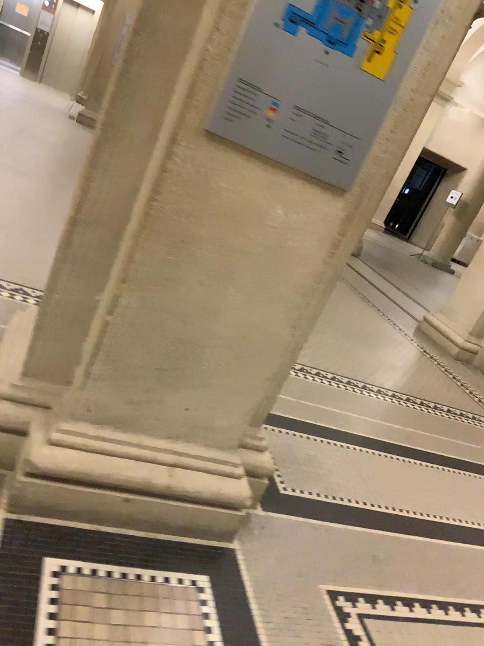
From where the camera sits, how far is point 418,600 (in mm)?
1913

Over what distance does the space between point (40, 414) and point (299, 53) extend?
4.00 ft

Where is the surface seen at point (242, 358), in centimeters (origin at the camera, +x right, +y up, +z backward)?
(0, -13, -161)

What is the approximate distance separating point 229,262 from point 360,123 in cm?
49

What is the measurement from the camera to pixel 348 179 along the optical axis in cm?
142

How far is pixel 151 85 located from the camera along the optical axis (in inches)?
54.7

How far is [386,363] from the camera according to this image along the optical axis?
4344 millimetres

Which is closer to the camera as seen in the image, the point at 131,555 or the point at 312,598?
the point at 131,555

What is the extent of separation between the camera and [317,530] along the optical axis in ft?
6.72

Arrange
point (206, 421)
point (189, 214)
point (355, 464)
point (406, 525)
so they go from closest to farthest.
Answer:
point (189, 214), point (206, 421), point (406, 525), point (355, 464)

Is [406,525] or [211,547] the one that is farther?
[406,525]

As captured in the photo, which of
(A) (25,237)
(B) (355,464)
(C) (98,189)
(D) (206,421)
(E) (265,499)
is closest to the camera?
(C) (98,189)

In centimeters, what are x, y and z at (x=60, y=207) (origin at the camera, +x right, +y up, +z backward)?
(-144, 87, -429)

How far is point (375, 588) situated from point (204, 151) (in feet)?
5.17

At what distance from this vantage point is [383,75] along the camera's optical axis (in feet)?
4.36

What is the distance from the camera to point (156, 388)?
62.5 inches

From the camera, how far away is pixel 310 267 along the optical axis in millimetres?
1534

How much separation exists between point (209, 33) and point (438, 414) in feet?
10.4

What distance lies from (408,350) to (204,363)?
3.79 metres

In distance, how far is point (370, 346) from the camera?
457 centimetres

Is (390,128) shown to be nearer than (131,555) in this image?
Yes

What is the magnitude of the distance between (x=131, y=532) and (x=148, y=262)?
85cm

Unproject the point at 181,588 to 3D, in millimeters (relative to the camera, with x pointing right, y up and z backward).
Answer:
(-171, -776, -1533)
